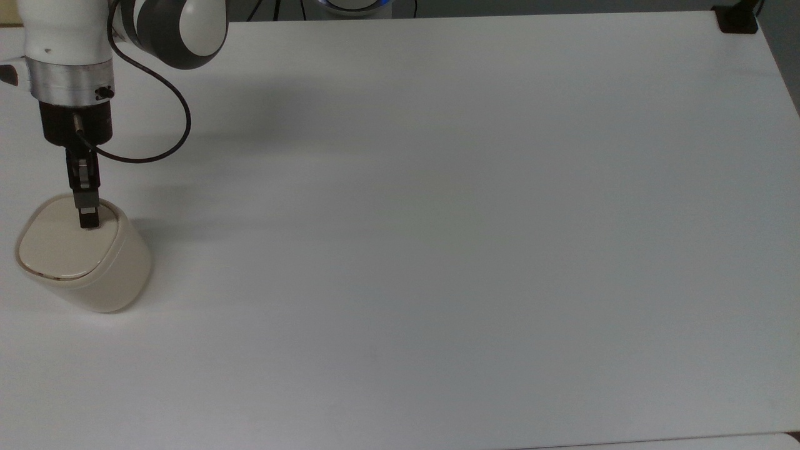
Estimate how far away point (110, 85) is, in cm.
65.3
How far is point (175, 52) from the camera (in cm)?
61.8
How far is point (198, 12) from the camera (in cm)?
60.6
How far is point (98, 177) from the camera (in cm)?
70.5
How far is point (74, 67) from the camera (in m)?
0.605
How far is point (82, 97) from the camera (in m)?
0.626
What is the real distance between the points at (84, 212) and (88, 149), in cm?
10.3
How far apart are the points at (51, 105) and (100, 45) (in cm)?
9.5
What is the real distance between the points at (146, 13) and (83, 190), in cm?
22.2
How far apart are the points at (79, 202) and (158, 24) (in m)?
0.250
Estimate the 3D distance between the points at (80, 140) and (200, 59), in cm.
17.3
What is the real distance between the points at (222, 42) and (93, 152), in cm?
22.9
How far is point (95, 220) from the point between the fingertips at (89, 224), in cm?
1.5
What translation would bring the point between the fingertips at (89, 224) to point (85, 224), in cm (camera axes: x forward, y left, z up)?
-1.8, -0.5, 0.1
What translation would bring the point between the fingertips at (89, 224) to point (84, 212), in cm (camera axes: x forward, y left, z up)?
-2.6, -0.8, 1.5
